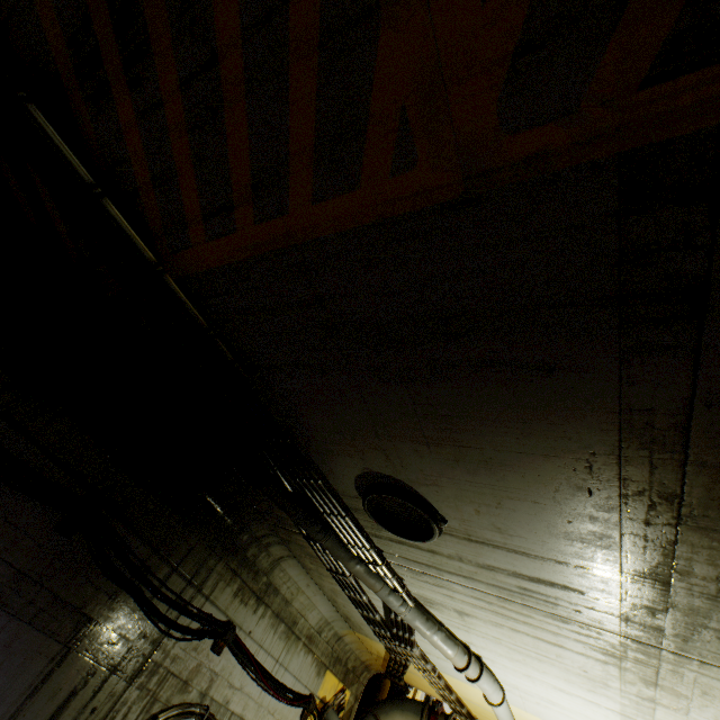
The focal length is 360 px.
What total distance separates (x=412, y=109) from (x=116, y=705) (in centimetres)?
652

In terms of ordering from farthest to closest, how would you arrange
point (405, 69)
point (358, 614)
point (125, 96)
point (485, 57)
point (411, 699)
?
1. point (411, 699)
2. point (358, 614)
3. point (125, 96)
4. point (405, 69)
5. point (485, 57)

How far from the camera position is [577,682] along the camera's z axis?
414cm

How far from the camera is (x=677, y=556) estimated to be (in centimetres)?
232

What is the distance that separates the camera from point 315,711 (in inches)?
272

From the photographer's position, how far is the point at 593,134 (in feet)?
4.25

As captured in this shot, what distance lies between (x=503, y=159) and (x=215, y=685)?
727cm

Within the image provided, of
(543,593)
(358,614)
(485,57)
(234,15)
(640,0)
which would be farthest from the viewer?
(358,614)

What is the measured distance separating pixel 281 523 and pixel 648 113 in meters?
5.72

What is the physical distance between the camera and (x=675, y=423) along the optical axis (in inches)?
71.0

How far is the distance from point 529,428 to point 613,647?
282cm

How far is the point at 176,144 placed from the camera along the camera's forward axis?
6.97ft

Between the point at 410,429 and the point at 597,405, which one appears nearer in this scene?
the point at 597,405

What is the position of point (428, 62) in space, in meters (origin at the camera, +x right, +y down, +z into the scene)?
(0.26, -1.14, 1.38)

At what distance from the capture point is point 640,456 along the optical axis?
2002 millimetres

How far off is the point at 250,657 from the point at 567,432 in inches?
248

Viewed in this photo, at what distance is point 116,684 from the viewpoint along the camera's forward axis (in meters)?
4.21

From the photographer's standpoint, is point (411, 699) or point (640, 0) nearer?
point (640, 0)

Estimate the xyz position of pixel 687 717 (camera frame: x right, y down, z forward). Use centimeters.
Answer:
(320, 348, 351)

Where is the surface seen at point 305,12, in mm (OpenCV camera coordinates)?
(-221, -1407, 1459)

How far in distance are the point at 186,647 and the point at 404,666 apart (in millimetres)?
4272

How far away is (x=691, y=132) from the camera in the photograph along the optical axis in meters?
1.19
